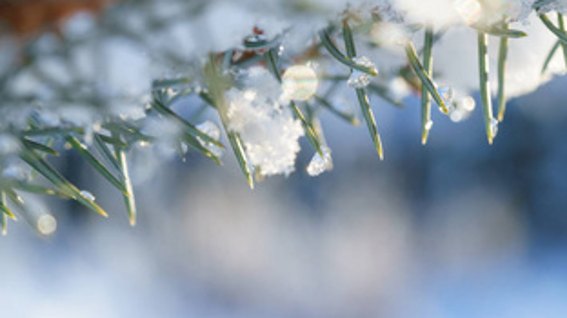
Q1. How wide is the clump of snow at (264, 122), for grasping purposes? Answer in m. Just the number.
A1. 0.010

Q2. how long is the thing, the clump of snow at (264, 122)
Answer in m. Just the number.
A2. 0.016

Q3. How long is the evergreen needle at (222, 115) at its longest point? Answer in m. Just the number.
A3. 0.019

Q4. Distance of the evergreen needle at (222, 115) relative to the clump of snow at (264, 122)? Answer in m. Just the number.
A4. 0.013

